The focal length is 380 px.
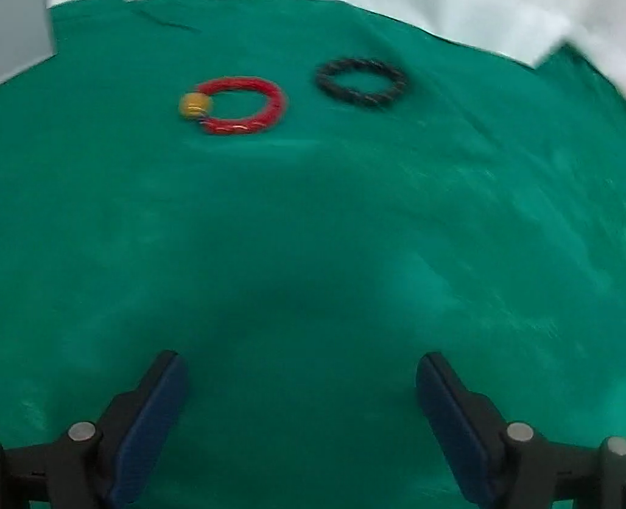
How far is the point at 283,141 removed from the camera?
0.203 meters

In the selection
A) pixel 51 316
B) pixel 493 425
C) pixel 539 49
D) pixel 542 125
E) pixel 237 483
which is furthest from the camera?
pixel 539 49

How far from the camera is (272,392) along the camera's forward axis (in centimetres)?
11.6

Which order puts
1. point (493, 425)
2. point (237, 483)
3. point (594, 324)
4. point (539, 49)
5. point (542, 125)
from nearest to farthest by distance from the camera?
1. point (493, 425)
2. point (237, 483)
3. point (594, 324)
4. point (542, 125)
5. point (539, 49)

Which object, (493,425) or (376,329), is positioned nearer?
(493,425)

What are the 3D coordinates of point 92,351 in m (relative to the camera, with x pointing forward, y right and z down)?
(0.114, -0.079, 0.035)

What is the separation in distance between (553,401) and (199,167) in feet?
0.653

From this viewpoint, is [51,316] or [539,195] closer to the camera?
[51,316]

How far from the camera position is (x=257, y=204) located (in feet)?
0.554

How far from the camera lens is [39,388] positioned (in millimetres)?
100

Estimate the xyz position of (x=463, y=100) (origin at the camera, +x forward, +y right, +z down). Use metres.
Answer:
(0.267, 0.123, -0.124)

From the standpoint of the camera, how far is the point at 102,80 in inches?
9.65

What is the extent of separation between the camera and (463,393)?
87 mm

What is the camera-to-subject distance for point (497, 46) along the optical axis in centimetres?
39.8

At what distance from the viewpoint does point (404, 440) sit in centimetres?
11.1

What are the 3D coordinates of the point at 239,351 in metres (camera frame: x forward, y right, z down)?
(0.124, -0.025, 0.033)

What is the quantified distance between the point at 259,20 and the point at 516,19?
1.087 ft

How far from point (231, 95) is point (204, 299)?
0.161 metres

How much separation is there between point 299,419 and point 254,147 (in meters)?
0.143

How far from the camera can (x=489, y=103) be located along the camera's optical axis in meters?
0.277

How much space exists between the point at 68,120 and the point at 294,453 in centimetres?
24.6

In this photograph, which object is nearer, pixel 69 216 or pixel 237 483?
pixel 237 483

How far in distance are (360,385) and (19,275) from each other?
0.151 m
